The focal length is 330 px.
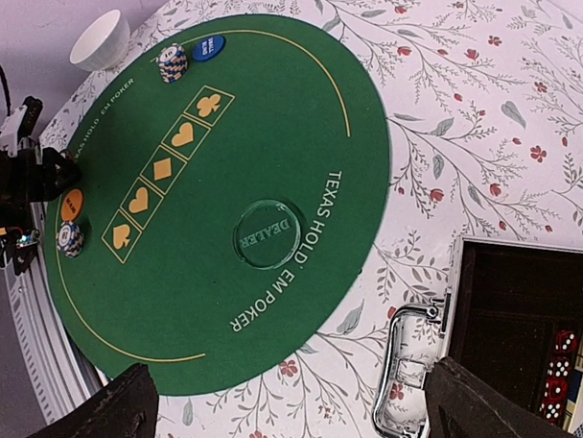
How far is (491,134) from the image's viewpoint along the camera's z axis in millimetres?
251

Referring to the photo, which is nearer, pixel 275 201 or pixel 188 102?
pixel 275 201

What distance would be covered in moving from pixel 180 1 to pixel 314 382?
602 mm

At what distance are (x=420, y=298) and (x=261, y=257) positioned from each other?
136mm

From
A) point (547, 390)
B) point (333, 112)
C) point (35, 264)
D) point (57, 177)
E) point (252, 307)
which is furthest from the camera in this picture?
point (35, 264)

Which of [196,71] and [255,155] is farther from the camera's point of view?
[196,71]

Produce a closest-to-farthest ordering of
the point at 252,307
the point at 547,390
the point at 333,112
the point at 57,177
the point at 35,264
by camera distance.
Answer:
the point at 547,390 → the point at 252,307 → the point at 333,112 → the point at 57,177 → the point at 35,264

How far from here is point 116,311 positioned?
0.31 meters

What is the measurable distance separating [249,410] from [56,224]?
0.37 m

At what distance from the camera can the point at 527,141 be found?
0.24 metres

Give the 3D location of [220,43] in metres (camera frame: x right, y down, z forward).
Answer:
(-0.094, -0.230, 0.382)

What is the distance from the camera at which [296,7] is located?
0.37 metres

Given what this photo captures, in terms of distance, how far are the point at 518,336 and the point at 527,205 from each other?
0.11 meters

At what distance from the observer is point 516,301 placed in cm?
19.4

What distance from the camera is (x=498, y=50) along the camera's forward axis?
27.0 cm

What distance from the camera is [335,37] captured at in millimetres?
333

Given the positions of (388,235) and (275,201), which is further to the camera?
(275,201)

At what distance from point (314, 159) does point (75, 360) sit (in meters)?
0.37

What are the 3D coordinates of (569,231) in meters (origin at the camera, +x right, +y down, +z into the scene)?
(0.234, 0.011, 0.207)

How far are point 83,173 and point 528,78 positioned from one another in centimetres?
56.3

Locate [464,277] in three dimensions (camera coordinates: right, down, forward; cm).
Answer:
(11.8, 4.0, 19.9)

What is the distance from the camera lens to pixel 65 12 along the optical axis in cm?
41.6

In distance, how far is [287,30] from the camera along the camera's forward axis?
357mm
